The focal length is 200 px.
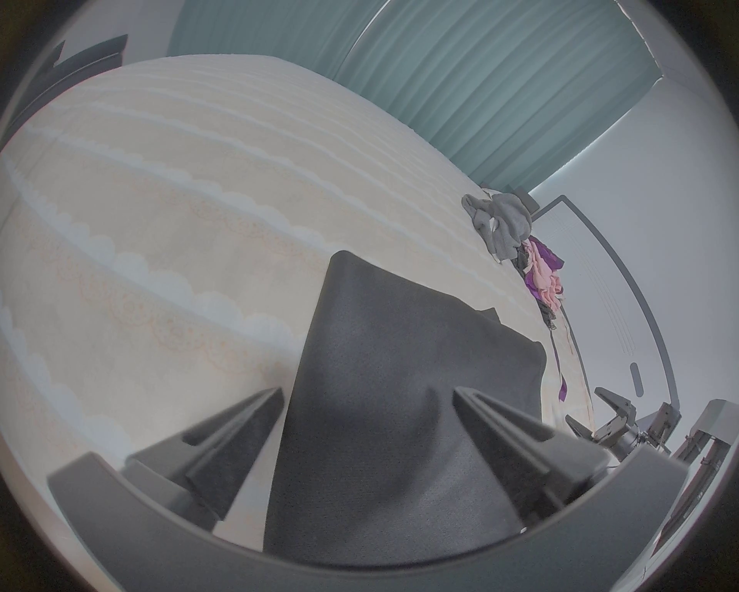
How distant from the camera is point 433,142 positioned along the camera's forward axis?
1.196 m

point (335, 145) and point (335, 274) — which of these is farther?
point (335, 145)

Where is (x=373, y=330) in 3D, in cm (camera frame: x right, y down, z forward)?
(0.3, 2.1, 12.3)

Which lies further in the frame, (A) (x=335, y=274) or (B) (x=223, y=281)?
(A) (x=335, y=274)

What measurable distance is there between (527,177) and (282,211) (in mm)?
1999

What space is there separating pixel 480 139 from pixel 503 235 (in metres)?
1.343

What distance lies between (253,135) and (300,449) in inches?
10.92

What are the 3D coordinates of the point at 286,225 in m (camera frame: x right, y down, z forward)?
(-0.060, -0.051, 0.134)

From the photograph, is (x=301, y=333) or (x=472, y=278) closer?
(x=301, y=333)

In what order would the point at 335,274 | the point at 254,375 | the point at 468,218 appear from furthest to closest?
the point at 468,218 > the point at 335,274 > the point at 254,375

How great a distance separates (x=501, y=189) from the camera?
140.9 centimetres

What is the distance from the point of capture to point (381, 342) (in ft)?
0.405

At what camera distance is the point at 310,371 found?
9.6 centimetres

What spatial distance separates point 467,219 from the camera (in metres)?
0.424

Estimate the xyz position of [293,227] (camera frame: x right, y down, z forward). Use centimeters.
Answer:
(-5.5, -5.0, 13.7)

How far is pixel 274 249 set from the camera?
0.396ft

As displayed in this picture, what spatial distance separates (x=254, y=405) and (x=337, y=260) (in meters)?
0.103

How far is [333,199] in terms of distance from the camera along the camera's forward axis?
177mm

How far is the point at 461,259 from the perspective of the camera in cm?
27.7

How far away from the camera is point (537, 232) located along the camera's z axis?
1.102 m

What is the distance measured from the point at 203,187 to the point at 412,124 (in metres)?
1.561

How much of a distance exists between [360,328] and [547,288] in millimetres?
686

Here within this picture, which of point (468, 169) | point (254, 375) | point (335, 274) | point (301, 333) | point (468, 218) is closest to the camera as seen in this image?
point (254, 375)
